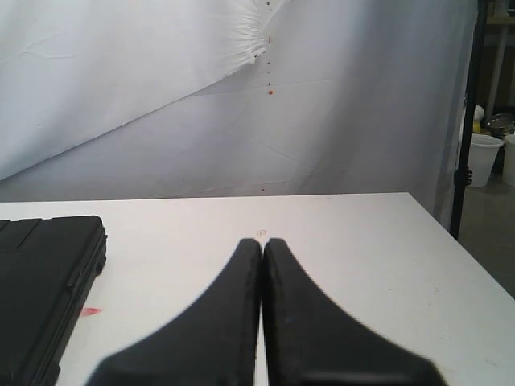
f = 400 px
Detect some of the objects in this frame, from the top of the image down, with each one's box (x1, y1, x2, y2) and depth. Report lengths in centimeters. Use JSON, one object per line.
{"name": "black metal pole", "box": [449, 0, 488, 239], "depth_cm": 101.9}
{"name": "white plastic sheet", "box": [0, 0, 264, 179], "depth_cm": 91.9}
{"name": "white plastic sheet", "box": [0, 0, 476, 224], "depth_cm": 100.2}
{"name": "white plastic bucket", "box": [468, 133, 504, 187], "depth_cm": 264.7}
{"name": "white plastic bucket", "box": [502, 134, 515, 186], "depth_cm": 282.7}
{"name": "black box", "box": [0, 216, 106, 386], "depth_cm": 42.2}

